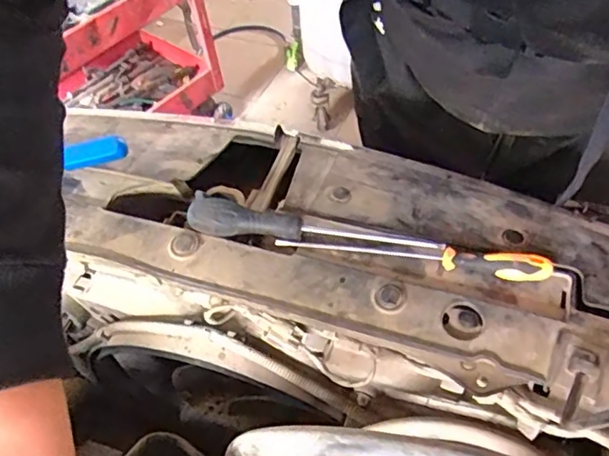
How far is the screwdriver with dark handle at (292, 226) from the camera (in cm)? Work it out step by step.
Edges: (194, 193), (443, 249)
True size across the line of sight ≈ 22.5 cm
Apparent size = sqrt((443 - 194)^2 + (249 - 193)^2) = 255 px
Focal length ≈ 570 px
Depth = focal length * true size / apparent size = 570 * 22.5 / 255 = 50.3 cm
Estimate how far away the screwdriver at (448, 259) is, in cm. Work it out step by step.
Edges: (275, 246), (554, 266)
True size across the line of sight ≈ 23.7 cm
Apparent size = sqrt((554 - 275)^2 + (266 - 246)^2) = 280 px
Depth = focal length * true size / apparent size = 570 * 23.7 / 280 = 48.2 cm
